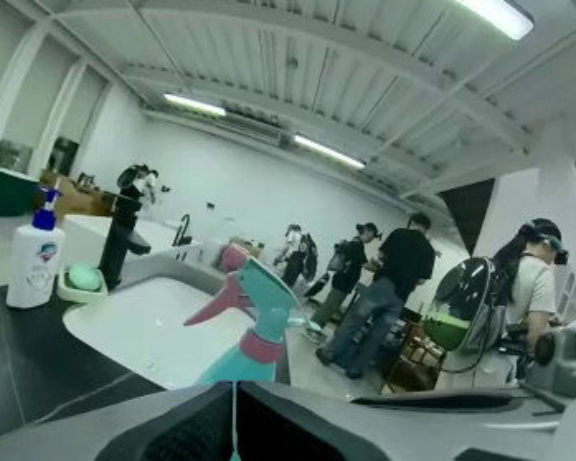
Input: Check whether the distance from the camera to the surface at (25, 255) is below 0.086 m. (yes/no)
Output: no
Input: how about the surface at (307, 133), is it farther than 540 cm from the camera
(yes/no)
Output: no
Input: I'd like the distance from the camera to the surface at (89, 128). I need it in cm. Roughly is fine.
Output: 342 cm
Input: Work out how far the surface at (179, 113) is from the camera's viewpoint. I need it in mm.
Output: 4448 mm
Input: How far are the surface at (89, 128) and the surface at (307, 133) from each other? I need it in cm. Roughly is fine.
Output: 381 cm
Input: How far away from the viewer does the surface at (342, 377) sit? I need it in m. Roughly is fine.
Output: 2.21 m
